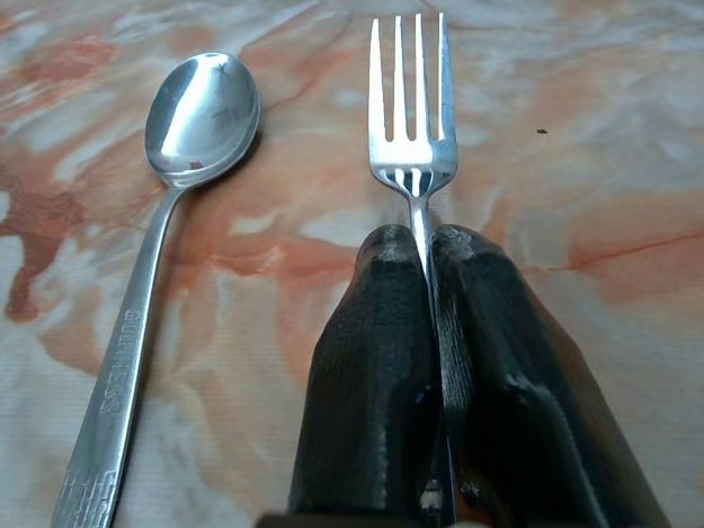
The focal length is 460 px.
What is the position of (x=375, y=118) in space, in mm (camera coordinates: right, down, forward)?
(7, -45, 142)

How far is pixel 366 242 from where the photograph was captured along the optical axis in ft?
0.353

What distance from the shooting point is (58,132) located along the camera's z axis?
0.598 feet

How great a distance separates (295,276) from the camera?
0.123m

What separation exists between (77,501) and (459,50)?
197mm

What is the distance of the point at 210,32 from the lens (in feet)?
0.744

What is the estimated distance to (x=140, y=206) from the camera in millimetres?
148

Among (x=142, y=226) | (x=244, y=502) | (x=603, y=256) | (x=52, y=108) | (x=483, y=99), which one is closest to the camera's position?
(x=244, y=502)

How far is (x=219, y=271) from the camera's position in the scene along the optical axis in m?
0.127

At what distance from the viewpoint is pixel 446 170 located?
0.430 ft

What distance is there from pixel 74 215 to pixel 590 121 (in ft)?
0.575

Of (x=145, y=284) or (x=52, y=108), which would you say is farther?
(x=52, y=108)

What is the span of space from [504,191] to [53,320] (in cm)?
13.1

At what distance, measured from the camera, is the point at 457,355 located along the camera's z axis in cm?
7.1

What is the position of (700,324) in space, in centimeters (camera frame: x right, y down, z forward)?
(7.9, 1.4, 10.3)

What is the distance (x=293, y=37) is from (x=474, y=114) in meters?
0.104

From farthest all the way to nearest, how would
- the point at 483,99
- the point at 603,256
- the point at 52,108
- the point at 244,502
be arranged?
the point at 52,108 > the point at 483,99 > the point at 603,256 > the point at 244,502

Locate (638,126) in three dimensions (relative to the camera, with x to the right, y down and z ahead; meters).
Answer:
(0.094, -0.045, 0.148)

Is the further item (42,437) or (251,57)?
(251,57)

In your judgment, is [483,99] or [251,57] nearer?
[483,99]

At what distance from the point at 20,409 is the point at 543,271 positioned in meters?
0.131

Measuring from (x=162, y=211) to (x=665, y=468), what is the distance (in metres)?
0.136

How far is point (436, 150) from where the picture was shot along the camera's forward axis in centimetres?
13.3
